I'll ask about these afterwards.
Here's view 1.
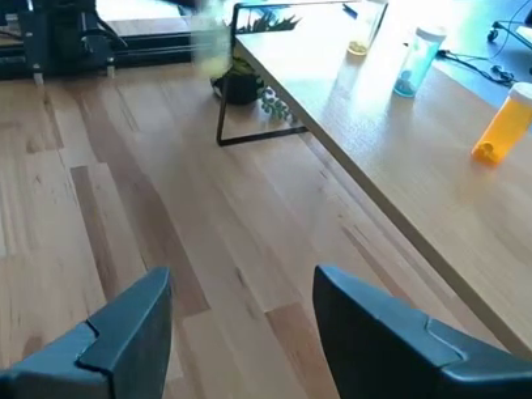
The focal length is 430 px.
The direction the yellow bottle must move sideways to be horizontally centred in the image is left.
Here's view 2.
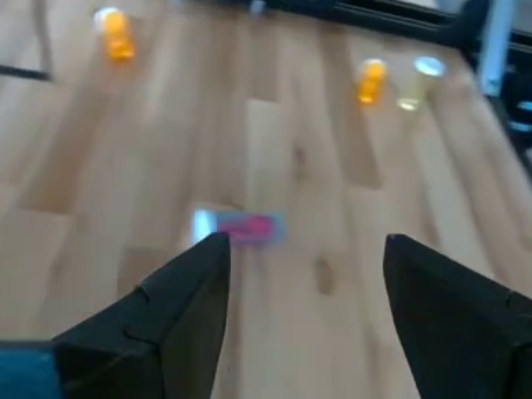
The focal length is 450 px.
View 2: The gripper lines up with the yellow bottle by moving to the right.
